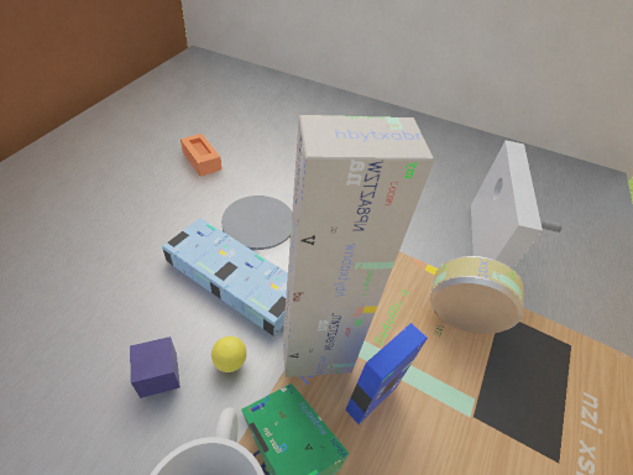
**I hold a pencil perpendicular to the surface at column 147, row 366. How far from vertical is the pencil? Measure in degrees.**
0 deg

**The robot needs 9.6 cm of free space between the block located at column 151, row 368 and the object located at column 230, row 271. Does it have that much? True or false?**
false

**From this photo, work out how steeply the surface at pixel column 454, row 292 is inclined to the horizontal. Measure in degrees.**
90 deg

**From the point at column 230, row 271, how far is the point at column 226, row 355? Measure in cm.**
9.4 cm

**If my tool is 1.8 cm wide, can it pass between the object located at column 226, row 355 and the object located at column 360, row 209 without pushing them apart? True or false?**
true

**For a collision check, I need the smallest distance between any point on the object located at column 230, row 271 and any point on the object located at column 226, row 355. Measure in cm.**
2.9 cm

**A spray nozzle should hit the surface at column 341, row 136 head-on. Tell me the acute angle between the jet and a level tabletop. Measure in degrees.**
90 deg

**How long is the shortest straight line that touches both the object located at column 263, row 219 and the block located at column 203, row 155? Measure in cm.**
6.8 cm

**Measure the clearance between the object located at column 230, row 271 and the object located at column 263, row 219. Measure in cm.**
1.1 cm

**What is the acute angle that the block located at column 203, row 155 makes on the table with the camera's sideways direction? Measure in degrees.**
56 deg

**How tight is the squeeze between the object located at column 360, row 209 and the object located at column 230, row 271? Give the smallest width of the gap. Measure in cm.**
1.0 cm

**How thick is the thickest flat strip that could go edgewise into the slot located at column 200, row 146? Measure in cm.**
1.6 cm

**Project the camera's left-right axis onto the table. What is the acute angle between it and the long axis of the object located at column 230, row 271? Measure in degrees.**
34 deg

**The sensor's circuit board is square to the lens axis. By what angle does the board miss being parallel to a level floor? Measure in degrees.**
42 deg

